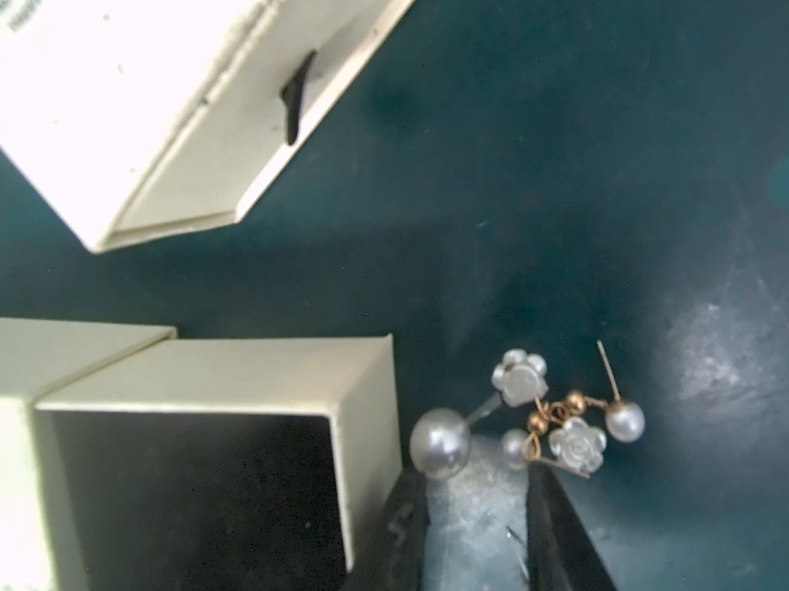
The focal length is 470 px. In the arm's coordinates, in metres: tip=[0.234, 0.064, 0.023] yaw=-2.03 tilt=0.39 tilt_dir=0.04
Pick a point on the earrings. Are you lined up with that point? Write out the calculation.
Earrings: at (551, 421)
Going straight down, the gripper lands at: (470, 464)
Offset right in the image ≈ 0.018 m
Offset up in the image ≈ 0.011 m
Image right, in the arm's axes = (cos(yaw), sin(yaw)) = (cos(-2.03), sin(-2.03)) = (-0.443, -0.896)
Image up, in the arm's axes = (-sin(yaw), cos(yaw)) = (0.896, -0.443)
Move = offset right × image right + offset up × image up = 0.018 × (-0.443, -0.896) + 0.011 × (0.896, -0.443) = (0.002, -0.021) m
Target = tip + move = (0.234, 0.064) + (0.002, -0.021) = (0.236, 0.043) m
Length of the move = √(0.002² + (-0.021)²) = 0.021 m
Lined up (within 0.02 m)? 0.021 ≥ 0.02, so no
